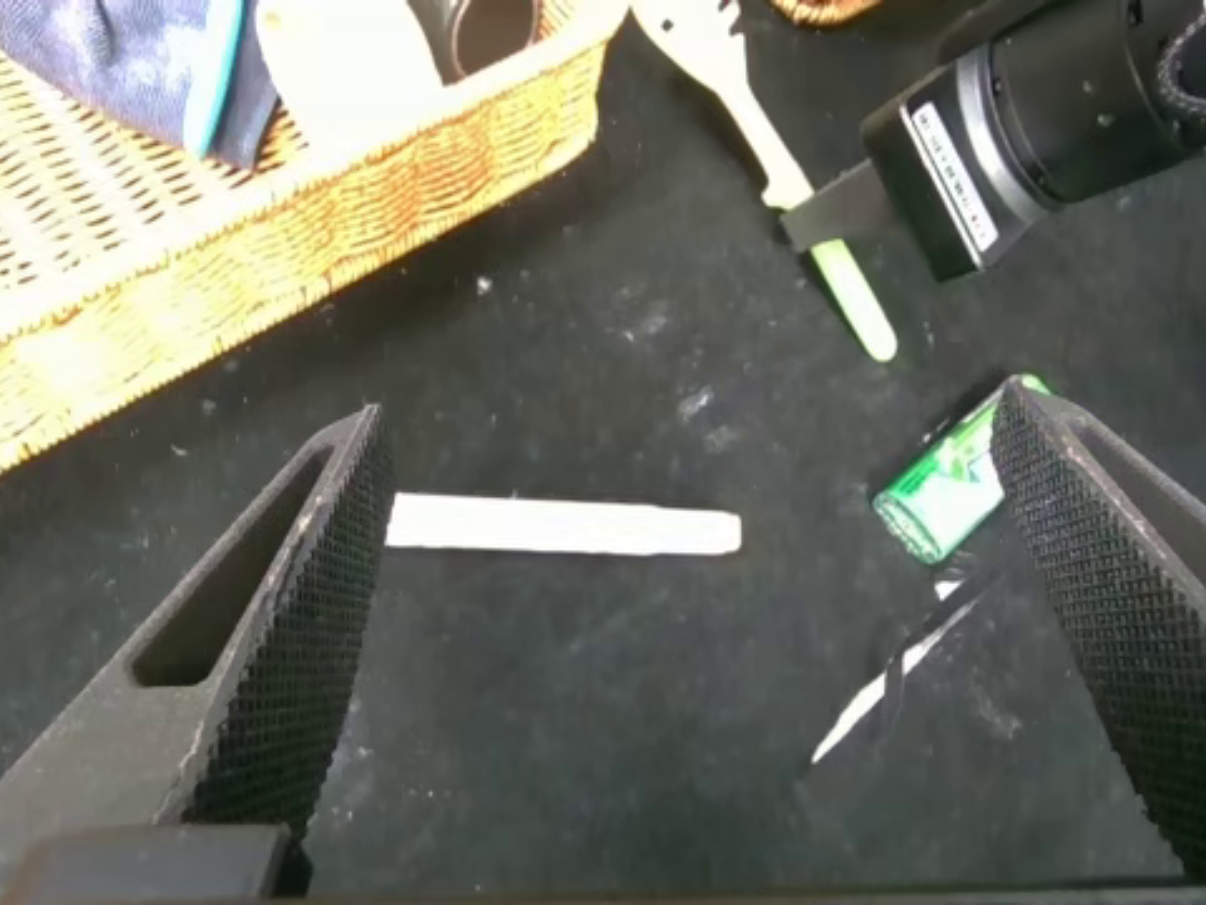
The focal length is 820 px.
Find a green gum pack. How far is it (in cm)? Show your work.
Position in the image: (943, 491)
Edges: (933, 447), (992, 512)
Size in the image = sqrt((992 - 933)^2 + (512 - 447)^2) = 88 px
True size ≈ 3.1 cm
Distance = focal length * true size / size in the image = 820 * 3.1 / 88 = 28.9 cm
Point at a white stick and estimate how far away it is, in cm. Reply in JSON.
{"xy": [564, 526], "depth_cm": 26.8}
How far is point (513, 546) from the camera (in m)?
0.264
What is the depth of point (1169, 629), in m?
0.082
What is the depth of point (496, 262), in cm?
30.4
